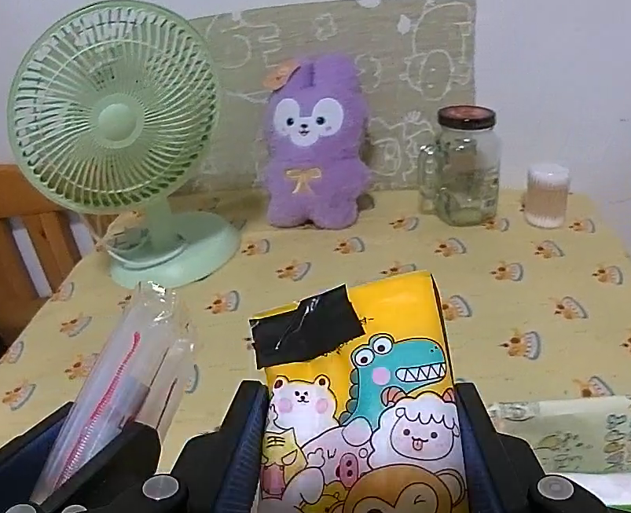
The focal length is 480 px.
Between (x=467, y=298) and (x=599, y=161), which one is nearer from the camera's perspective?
(x=467, y=298)

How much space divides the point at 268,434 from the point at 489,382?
298 mm

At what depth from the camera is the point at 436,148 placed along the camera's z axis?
0.563 meters

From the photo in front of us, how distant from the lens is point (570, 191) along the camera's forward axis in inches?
25.64

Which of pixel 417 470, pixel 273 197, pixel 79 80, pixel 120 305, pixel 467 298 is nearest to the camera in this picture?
pixel 417 470

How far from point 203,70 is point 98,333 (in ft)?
0.954

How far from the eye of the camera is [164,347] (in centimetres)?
15.1

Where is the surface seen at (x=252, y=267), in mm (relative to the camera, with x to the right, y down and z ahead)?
(-73, 13, 556)

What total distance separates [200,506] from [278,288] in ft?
1.448

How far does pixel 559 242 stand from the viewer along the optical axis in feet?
1.726

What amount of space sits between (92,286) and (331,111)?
14.45 inches

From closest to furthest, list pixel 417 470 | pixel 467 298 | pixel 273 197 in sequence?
pixel 417 470
pixel 467 298
pixel 273 197

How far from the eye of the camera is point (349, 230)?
0.606 m

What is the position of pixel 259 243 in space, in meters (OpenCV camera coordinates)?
(-0.070, -0.017, 0.605)

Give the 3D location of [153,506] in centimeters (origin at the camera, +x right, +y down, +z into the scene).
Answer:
(-2.8, 4.2, 7.1)

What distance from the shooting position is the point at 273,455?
0.105 m

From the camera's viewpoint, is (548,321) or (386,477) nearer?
(386,477)

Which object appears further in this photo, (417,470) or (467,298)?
(467,298)

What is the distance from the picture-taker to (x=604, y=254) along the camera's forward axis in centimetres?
49.1

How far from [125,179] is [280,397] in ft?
1.270

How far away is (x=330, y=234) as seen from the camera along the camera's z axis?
0.602 meters

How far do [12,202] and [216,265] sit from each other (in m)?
0.499

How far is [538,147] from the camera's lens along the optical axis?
2.058ft
